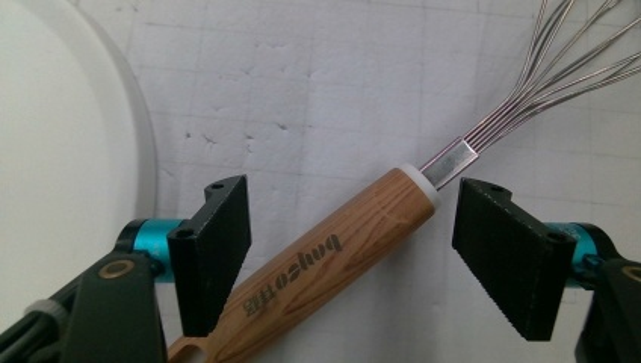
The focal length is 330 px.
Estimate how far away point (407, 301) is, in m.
0.128
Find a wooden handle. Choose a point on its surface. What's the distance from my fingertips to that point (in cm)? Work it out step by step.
Where the fingertips would meet: at (348, 203), depth ≈ 11.4 cm
Wooden handle: at (301, 279), depth ≈ 10.9 cm
Ahead = object depth − fingertip depth = 10.9 − 11.4 = -0.5 cm
Right of the fingertips ≈ -1.6 cm
Down from the fingertips ≈ 2.5 cm
Distance = √(ahead² + right² + down²) = √((-0.5)² + (-1.6)² + 2.5²) = 3.0 cm
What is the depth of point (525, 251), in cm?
6.9
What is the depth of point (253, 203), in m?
0.131
